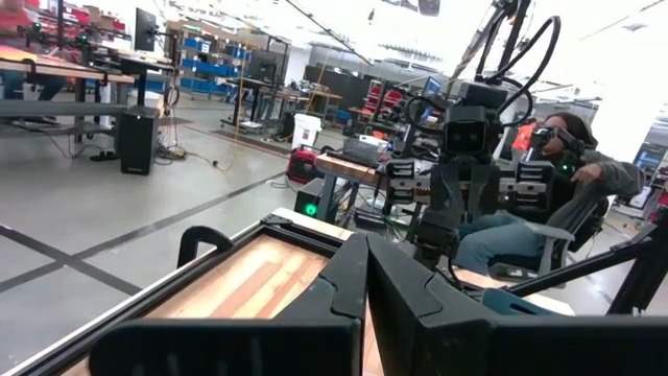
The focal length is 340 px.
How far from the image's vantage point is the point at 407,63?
4936 mm

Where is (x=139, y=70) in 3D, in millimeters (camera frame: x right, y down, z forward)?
(-2117, -1292, 3602)

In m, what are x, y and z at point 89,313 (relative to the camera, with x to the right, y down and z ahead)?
(-1.126, 0.562, 1.524)

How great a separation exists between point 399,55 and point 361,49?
0.565 meters

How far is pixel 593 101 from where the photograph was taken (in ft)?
14.577

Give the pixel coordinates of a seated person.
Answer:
(557,193)

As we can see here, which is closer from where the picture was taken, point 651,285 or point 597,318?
point 597,318

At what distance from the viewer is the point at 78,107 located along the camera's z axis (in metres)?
3.110

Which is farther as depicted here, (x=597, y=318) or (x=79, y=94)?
(x=79, y=94)

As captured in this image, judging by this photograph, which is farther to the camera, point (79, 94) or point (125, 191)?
point (79, 94)

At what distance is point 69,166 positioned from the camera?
3.049 metres

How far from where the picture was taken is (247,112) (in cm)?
554.9

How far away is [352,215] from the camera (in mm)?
2814

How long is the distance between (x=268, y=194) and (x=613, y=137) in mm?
4477

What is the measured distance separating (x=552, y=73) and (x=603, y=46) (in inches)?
23.68

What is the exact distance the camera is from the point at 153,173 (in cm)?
334.9

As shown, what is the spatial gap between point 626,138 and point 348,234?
5.117 metres

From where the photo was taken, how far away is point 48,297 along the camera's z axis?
5.132 ft
